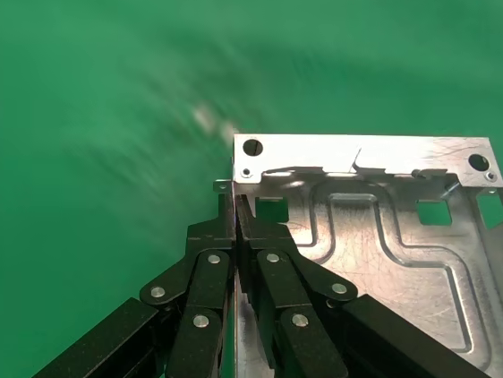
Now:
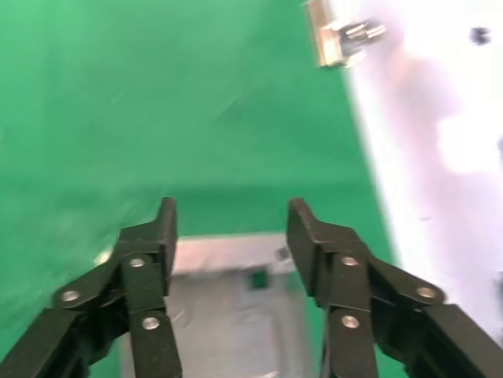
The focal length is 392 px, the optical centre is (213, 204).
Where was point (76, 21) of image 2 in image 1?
out of view
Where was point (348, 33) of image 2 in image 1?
out of view
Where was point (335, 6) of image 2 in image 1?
out of view
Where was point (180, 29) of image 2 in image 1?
out of view
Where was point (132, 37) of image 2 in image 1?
out of view
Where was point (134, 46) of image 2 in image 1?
out of view
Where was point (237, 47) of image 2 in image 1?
out of view
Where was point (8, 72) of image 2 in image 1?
out of view
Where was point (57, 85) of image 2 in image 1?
out of view
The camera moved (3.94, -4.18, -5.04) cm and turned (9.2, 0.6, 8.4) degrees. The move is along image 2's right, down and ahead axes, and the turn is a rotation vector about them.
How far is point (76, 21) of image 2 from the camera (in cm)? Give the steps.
Same point in image 1: out of view, so can't triangulate
Depth by eye ≈ 29.8 cm
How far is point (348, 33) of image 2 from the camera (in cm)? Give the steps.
Same point in image 1: out of view, so can't triangulate
Depth by eye ≈ 36.6 cm
